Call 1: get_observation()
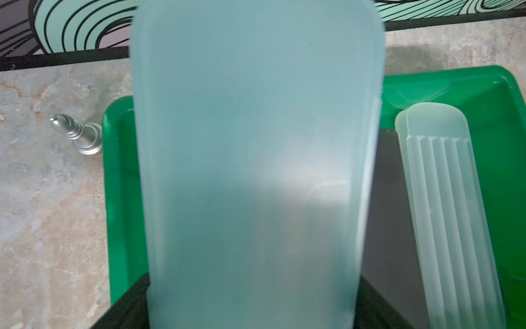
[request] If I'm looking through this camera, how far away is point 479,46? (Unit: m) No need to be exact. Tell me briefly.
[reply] Approximately 0.33m.
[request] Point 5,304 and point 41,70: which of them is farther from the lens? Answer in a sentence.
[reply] The farther one is point 41,70.
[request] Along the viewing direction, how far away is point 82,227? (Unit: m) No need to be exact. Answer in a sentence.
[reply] It's roughly 0.19m from the lens.
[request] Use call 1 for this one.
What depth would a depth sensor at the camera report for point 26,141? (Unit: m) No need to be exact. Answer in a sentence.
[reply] Its depth is about 0.19m.
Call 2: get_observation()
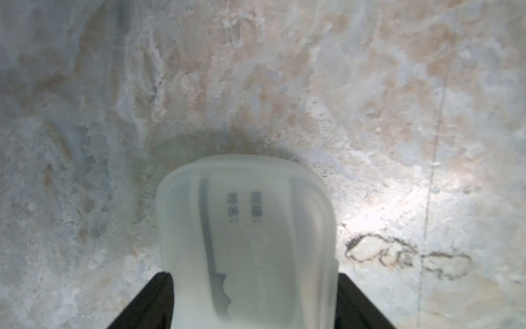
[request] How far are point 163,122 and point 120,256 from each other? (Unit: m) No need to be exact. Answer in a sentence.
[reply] That's roughly 0.08m.
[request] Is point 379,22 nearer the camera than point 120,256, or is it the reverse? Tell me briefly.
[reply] Should be point 379,22.
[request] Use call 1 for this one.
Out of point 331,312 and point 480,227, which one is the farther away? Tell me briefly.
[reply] Farther: point 480,227
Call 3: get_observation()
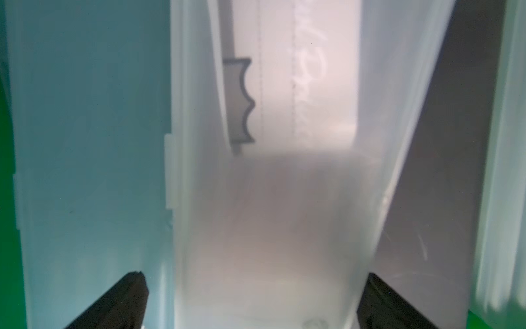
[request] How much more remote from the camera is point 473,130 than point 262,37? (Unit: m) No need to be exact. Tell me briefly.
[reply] Something like 0.03m.
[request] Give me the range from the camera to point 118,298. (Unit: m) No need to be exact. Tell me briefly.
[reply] 0.08m, roughly.
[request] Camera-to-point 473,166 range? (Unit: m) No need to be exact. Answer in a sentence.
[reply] The depth is 0.12m.
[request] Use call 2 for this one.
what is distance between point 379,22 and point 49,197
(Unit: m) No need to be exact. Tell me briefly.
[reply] Roughly 0.17m in a straight line.
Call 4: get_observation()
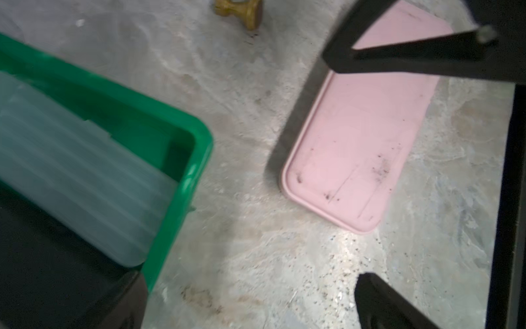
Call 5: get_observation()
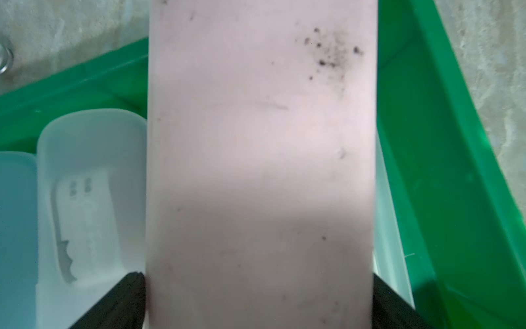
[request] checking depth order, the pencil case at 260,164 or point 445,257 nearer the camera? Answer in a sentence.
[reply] I'd say the pencil case at 260,164.
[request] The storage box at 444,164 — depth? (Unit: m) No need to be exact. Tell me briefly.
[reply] 0.13m, roughly.
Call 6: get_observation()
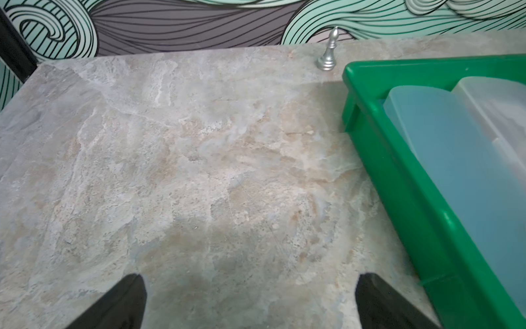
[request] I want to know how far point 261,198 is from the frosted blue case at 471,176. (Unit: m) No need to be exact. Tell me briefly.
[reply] Somewhere around 0.18m.
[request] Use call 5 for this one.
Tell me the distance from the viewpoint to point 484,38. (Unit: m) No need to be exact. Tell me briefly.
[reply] Roughly 0.18m from the viewpoint.
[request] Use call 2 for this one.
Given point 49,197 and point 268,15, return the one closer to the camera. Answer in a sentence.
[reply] The nearer one is point 268,15.
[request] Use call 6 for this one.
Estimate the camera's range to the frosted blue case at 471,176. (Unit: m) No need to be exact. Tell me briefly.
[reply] Somewhere near 0.20m.
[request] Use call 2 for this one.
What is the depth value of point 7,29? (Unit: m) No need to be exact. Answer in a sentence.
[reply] The depth is 0.09m.
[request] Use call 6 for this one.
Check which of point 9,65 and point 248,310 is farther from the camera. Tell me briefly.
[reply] Looks like point 9,65.
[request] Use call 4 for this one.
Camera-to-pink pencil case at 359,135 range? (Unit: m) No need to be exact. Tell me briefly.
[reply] 0.19m.
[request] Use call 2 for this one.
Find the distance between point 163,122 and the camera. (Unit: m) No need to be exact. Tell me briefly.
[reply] Around 0.10m.
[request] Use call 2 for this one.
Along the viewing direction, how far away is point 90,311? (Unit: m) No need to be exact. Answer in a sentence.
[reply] I'd estimate 0.13m.
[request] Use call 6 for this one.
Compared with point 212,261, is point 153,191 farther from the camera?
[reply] yes
